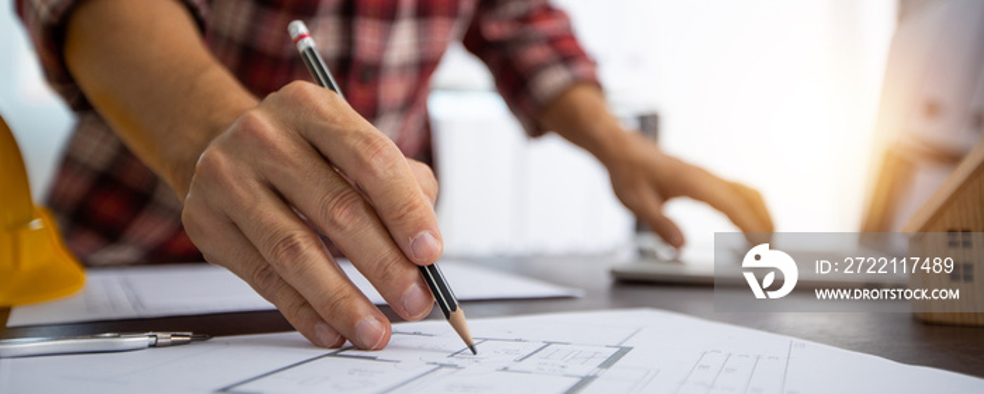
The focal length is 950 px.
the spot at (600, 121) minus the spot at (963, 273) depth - 14.0 in
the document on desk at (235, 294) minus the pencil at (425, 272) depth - 5.7 in
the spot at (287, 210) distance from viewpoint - 17.7 in
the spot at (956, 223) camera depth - 19.6 in
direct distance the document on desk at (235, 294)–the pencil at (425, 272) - 7.6 in
